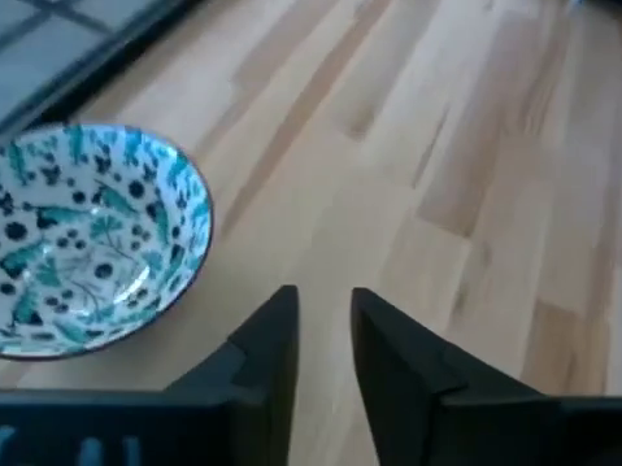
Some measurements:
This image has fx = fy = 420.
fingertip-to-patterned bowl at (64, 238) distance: 18 centimetres.
